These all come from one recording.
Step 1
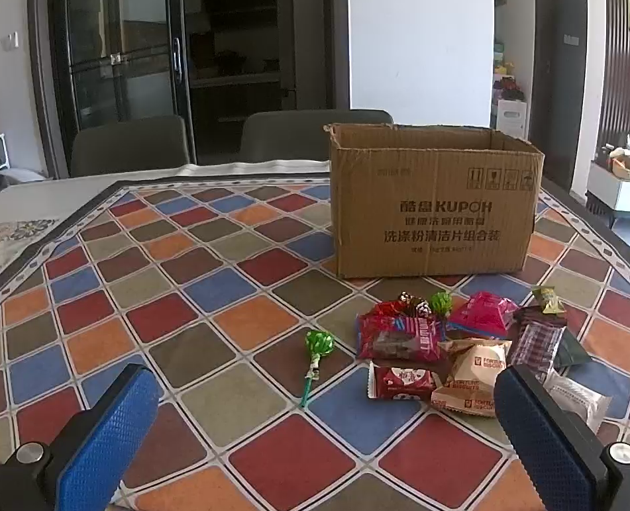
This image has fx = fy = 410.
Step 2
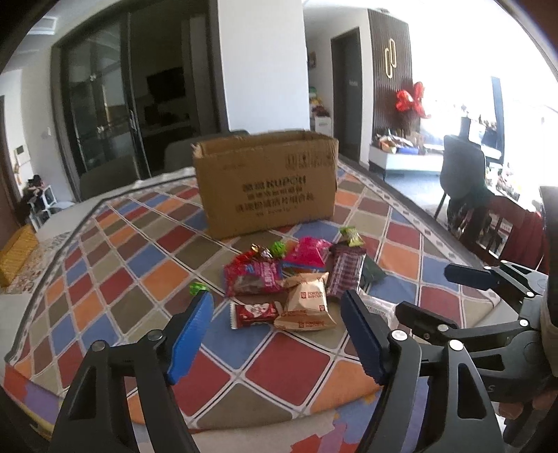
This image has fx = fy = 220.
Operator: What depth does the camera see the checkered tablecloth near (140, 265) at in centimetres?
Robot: 32.6 cm
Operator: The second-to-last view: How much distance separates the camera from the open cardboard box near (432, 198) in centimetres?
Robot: 40.6 cm
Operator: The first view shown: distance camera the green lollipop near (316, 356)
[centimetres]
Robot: 33.8 cm
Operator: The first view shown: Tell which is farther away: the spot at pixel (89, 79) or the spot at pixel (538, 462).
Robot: the spot at pixel (89, 79)
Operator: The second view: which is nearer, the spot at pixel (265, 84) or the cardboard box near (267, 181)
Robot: the cardboard box near (267, 181)
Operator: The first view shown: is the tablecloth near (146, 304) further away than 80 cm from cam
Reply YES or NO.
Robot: NO
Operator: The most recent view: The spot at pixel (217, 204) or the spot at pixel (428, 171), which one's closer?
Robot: the spot at pixel (217, 204)
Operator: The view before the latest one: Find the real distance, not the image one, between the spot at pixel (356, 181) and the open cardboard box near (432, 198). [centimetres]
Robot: 8.3 cm
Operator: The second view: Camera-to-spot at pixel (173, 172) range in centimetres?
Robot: 74.9 cm
